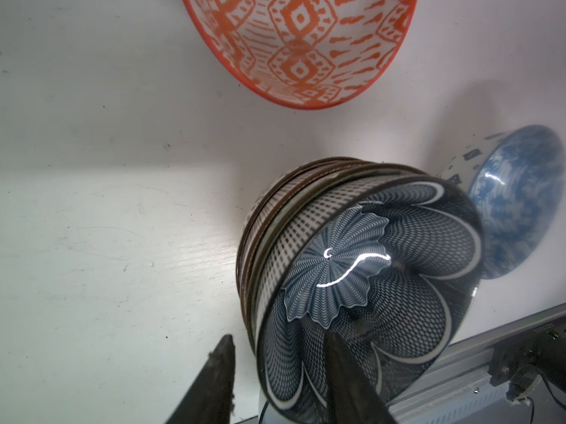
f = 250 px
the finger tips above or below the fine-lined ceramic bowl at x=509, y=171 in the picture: below
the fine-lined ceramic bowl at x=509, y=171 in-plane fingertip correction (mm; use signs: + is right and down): +209, -9
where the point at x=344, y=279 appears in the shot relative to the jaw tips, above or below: above
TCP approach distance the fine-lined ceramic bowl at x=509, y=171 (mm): 156
